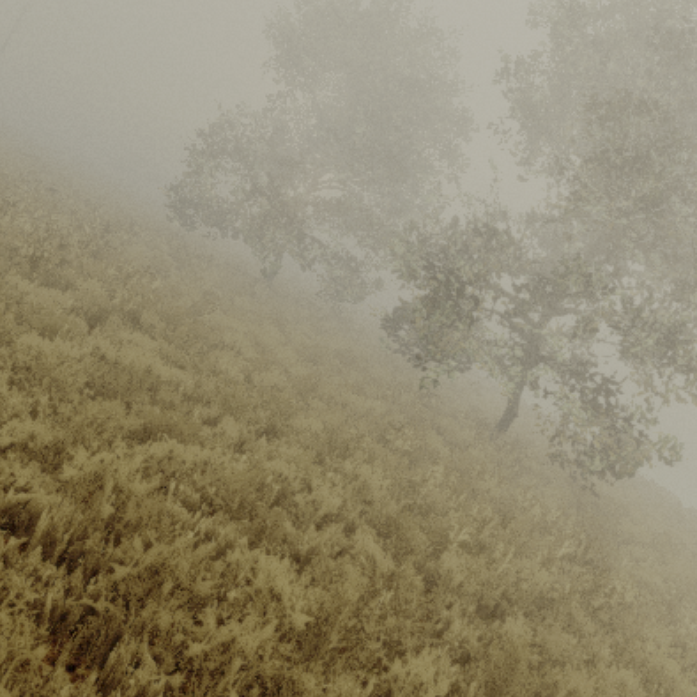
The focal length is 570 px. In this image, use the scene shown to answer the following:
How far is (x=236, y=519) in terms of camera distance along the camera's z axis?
5896 millimetres

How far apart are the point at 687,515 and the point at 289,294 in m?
18.8

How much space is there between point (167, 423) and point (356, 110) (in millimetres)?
18340

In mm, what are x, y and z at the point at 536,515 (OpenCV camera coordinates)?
(3389, 2923, 10000)

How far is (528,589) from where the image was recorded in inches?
274

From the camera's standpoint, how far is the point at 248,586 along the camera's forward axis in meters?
4.51

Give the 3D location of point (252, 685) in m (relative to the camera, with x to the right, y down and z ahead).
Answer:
(-0.57, 2.10, 3.89)

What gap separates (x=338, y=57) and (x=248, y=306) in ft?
47.7

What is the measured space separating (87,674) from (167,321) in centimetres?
795

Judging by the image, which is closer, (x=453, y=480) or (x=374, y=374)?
(x=453, y=480)

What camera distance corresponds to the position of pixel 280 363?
513 inches

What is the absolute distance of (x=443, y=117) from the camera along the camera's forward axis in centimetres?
2372

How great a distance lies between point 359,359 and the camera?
679 inches

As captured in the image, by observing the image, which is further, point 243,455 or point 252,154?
point 252,154

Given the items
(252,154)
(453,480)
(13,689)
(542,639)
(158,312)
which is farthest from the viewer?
(252,154)

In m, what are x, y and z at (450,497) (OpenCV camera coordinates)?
(1.55, 2.16, 8.46)

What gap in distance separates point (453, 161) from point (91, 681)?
23.2 m

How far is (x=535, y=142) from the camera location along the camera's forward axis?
1634 centimetres

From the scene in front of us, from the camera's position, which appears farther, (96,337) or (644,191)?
(644,191)

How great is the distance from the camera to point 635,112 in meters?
11.2

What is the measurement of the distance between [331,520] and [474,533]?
180cm

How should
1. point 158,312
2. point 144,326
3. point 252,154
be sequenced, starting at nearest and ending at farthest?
point 144,326, point 158,312, point 252,154

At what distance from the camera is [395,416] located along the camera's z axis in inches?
489
